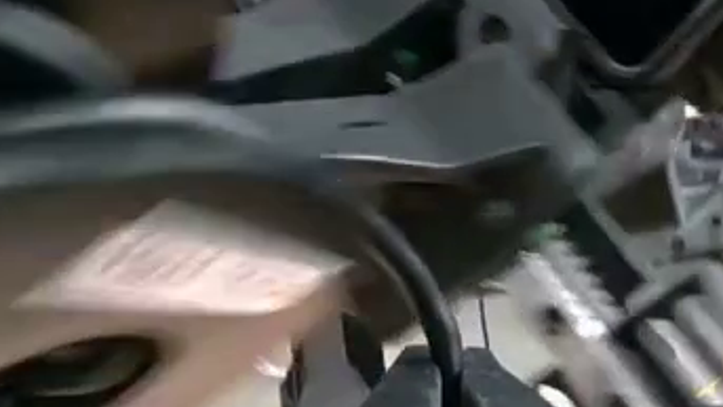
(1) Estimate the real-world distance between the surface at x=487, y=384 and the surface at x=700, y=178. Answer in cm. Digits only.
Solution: 338.3
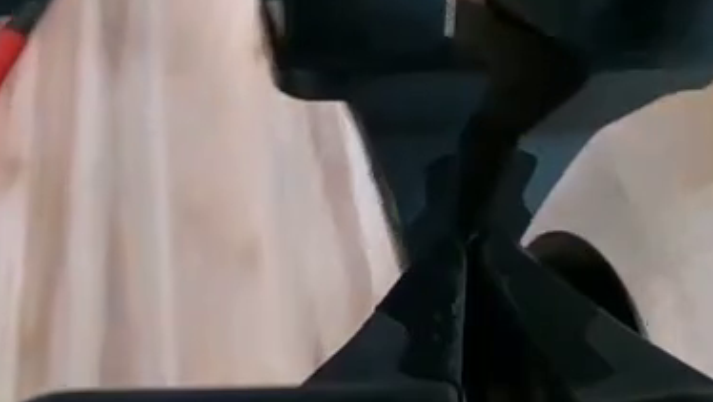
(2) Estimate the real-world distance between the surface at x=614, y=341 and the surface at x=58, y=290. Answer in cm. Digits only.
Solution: 27.4
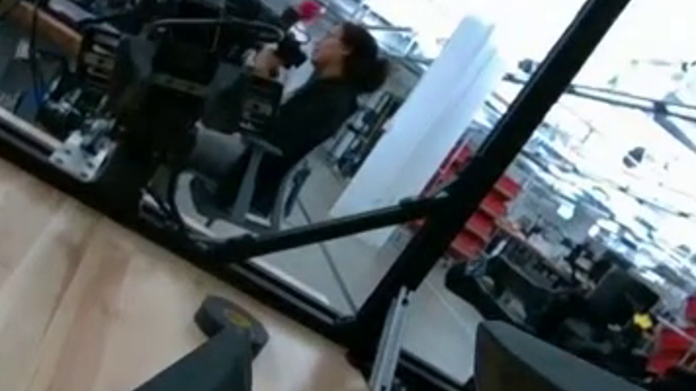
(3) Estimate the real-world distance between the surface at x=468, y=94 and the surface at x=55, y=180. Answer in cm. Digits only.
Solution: 489.7
